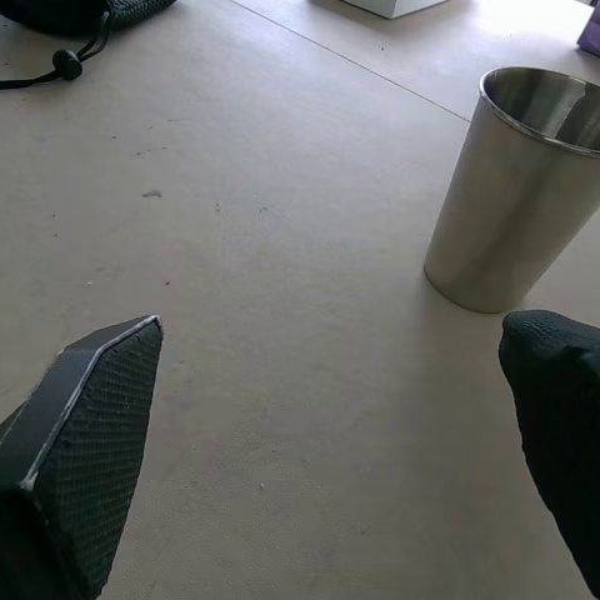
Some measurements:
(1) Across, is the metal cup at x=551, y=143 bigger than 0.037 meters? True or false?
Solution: true
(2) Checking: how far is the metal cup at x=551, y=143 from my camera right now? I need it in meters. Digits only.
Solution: 0.168
